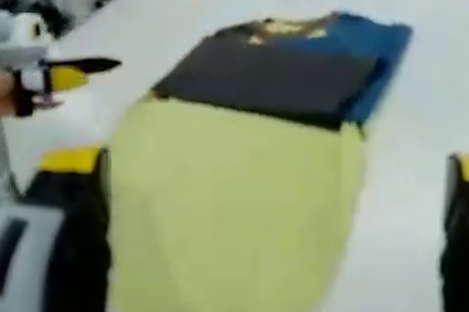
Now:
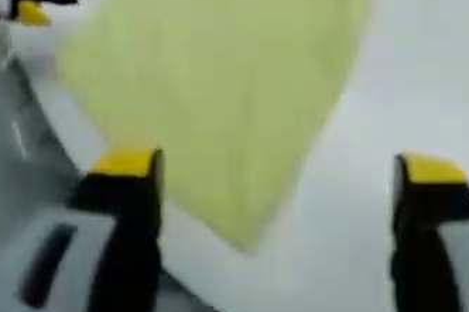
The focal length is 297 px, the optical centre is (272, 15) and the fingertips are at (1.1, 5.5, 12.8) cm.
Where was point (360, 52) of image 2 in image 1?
[356, 228]
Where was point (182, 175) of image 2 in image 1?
out of view
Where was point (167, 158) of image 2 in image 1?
out of view
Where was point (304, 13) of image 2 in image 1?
[295, 191]
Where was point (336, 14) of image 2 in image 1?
[328, 192]
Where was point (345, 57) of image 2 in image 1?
[338, 241]
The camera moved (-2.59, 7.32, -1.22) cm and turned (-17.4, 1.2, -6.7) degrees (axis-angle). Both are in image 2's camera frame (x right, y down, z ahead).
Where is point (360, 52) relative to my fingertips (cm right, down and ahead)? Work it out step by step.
Match in image 1: (356, 228)
Lens distortion: too large to triangulate
Depth ≈ 20.3 cm
Right of the camera ≈ 6.3 cm
Down from the camera ≈ 2.6 cm
From the fingertips = (right, down, depth) - fingertips = (6.3, 2.6, 20.3) - (1.1, 5.5, 12.8) = (5.2, -2.9, 7.5) cm
If I closed now, would that point be between the fingertips? no
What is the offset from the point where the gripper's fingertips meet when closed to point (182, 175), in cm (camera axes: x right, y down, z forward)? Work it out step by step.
Match in image 1: out of view, so can't triangulate
Depth ≈ 16.6 cm
Right of the camera ≈ -5.8 cm
Down from the camera ≈ 10.4 cm
From the fingertips = (right, down, depth) - fingertips = (-5.8, 10.4, 16.6) - (1.1, 5.5, 12.8) = (-6.9, 4.9, 3.8) cm
If I closed now, would that point be between the fingertips? no
